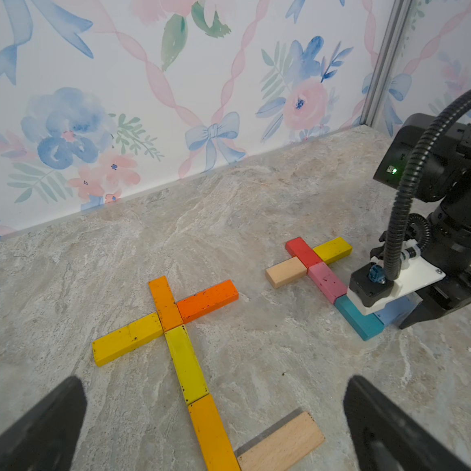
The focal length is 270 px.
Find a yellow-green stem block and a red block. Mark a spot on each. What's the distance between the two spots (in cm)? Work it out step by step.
Yellow-green stem block: at (186, 363), depth ≈ 33.6 cm
Red block: at (300, 250), depth ≈ 45.8 cm
Difference in the image plane ≈ 21.5 cm
Depth difference = 45.8 − 33.6 = 12.2 cm
Distance = √(difference in the image plane² + depth difference²) = √(21.5² + 12.2²) = 24.7 cm
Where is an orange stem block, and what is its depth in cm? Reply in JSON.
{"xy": [211, 431], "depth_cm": 28.6}
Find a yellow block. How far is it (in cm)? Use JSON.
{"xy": [334, 250], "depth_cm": 45.4}
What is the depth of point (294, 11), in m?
0.572
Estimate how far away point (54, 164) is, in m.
0.533
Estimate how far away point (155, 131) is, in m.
0.586
